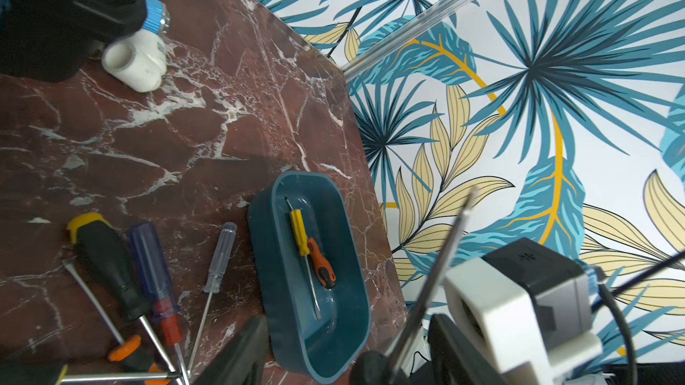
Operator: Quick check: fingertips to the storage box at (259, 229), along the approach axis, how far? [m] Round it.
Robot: 0.19 meters
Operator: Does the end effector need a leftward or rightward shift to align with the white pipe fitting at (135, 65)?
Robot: left
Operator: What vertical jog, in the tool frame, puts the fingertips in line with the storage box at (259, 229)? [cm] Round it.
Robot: down: 10 centimeters
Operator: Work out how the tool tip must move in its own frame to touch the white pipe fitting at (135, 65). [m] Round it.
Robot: left: 0.20 meters; up: 0.07 meters; forward: 0.20 meters
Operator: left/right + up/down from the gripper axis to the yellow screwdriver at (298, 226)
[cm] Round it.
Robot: left: 7 centimeters; down: 15 centimeters
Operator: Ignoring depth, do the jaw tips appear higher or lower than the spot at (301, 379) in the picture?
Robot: higher
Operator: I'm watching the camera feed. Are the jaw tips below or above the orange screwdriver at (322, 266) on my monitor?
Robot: below
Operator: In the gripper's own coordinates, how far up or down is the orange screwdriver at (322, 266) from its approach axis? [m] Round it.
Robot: down: 0.21 meters
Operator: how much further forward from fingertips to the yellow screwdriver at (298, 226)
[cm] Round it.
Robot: 26 centimeters
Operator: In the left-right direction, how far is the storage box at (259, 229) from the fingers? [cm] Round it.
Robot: left: 11 centimeters
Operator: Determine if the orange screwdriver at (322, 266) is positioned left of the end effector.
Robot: yes
